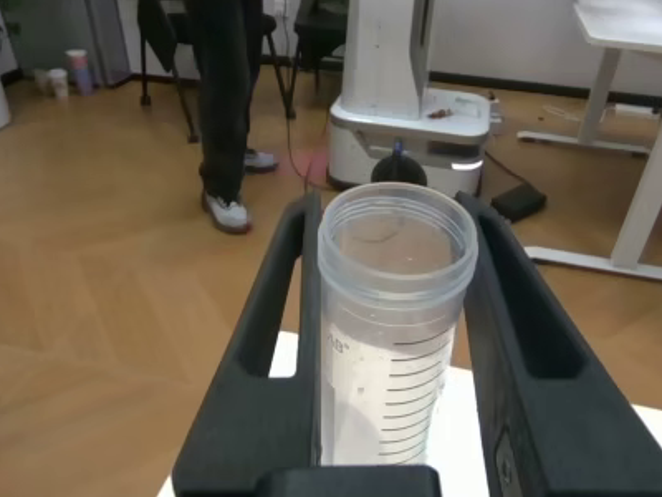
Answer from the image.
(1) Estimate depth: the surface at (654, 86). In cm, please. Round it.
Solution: 288
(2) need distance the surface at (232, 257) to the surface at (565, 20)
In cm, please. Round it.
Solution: 230
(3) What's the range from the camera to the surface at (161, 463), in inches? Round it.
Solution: 44
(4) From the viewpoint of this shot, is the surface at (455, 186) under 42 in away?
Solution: no
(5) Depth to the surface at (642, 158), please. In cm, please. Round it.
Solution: 231
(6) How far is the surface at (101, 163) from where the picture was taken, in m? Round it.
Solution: 2.19
